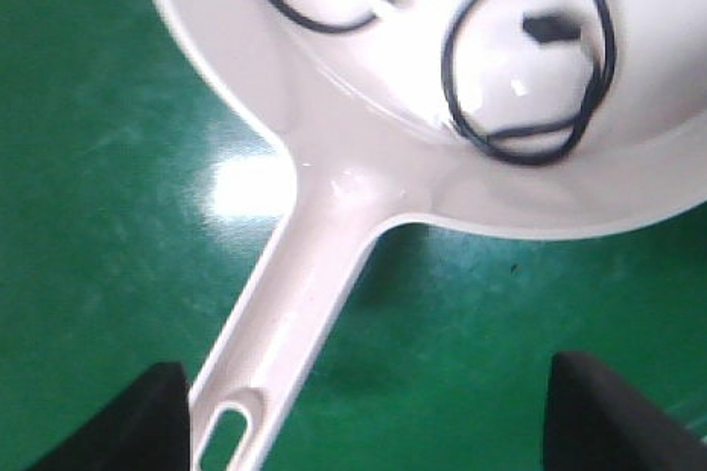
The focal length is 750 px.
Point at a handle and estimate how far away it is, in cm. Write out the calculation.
Location: (254, 371)
Endpoints: (217, 340), (301, 382)
Size in the image = √((301 - 217)² + (382 - 340)²) = 94 px
Real size ≈ 2.9 cm
Distance from the camera = focal length × real size / size in the image = 750 × 2.9 / 94 = 23.1 cm
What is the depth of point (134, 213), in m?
0.332
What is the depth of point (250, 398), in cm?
23.9
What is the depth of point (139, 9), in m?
0.307
